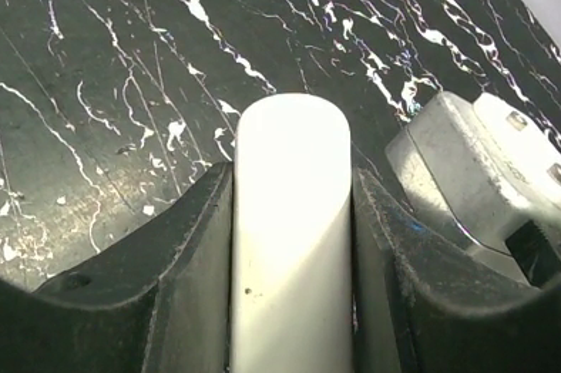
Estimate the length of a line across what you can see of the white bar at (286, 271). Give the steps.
Actual size: about 2.6 cm
Edges: (232, 271), (349, 271)
Size in the image = 349 - 232 = 117 px
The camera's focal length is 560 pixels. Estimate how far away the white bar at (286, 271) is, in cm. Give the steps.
Distance = focal length * actual size / size in the image = 560 * 2.6 / 117 = 12.4 cm
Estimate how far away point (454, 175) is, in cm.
12.9
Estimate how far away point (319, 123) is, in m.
0.13
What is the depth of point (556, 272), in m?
0.11
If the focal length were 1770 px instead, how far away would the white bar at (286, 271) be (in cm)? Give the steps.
Distance = focal length * actual size / size in the image = 1770 * 2.6 / 117 = 39.3 cm
